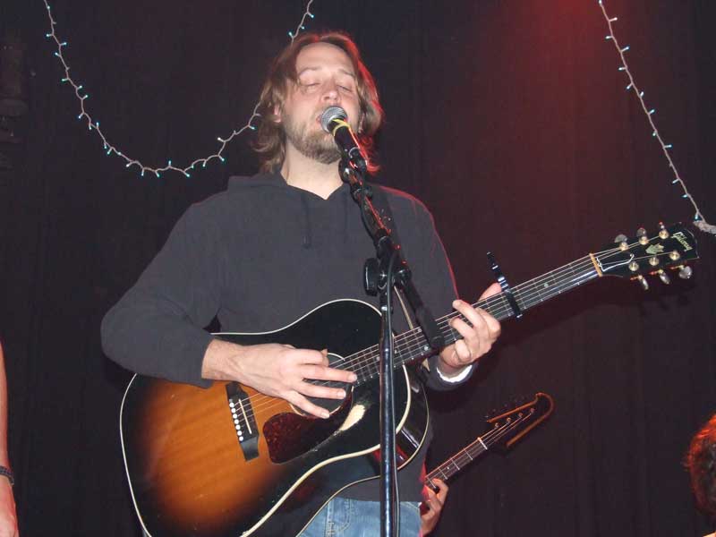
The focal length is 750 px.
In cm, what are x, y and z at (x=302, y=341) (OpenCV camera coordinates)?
(-17, 22, 228)

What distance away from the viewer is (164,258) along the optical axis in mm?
2475

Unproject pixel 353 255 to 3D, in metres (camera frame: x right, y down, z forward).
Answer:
(-0.02, -0.04, 2.45)

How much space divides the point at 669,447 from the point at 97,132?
145 inches

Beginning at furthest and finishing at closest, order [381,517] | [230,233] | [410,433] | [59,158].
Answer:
[59,158] > [230,233] > [410,433] > [381,517]

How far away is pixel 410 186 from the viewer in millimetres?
4422

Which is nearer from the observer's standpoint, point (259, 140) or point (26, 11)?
point (259, 140)

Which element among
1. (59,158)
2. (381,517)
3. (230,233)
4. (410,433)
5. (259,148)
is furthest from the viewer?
(59,158)

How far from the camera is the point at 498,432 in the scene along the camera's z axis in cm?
396

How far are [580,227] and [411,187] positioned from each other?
101cm

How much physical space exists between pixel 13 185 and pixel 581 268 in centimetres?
323

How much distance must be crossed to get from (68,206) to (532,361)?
2.76 metres

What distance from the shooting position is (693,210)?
4.27 m

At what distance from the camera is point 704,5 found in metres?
4.40

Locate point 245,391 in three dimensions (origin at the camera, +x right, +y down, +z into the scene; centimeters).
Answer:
(-34, 38, 230)

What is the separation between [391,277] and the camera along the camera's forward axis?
1.68m

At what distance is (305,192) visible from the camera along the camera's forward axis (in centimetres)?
262

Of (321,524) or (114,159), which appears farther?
(114,159)

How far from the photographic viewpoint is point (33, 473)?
395 centimetres

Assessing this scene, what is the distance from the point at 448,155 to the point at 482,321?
2465 mm

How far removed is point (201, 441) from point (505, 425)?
211 cm

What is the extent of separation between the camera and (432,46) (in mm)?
4551

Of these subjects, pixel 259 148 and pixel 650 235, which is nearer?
pixel 650 235
